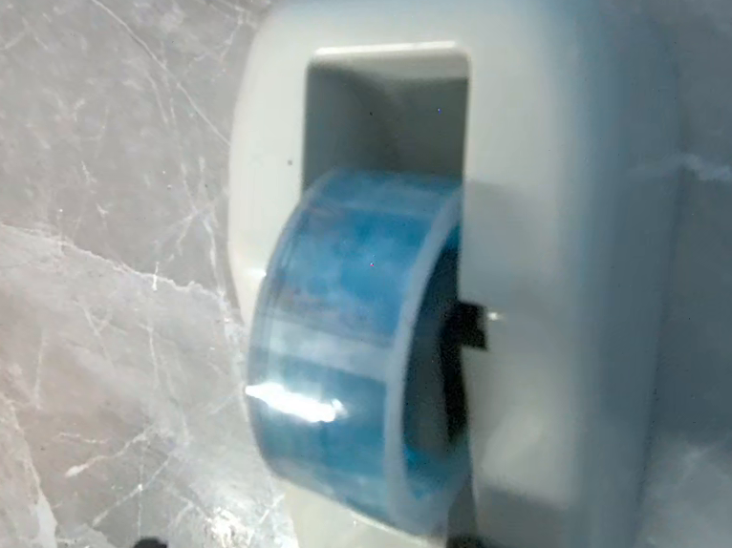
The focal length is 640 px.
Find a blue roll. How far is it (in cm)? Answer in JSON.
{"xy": [348, 343], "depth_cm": 7.5}
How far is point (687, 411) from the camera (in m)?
0.107
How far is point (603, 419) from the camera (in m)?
0.084
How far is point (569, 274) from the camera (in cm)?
7.2
